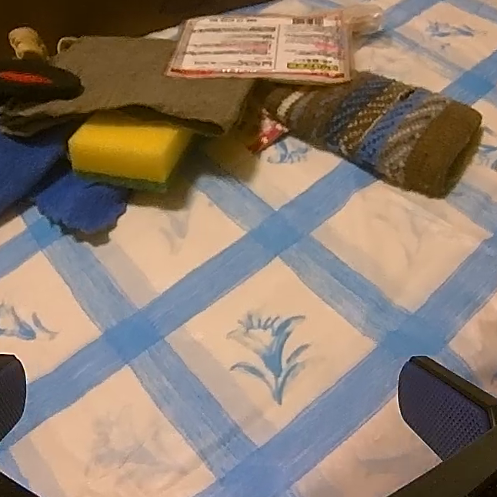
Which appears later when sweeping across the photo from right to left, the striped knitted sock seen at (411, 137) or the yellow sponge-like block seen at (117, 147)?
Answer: the yellow sponge-like block
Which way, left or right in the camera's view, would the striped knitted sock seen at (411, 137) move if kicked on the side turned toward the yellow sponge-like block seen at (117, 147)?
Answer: right
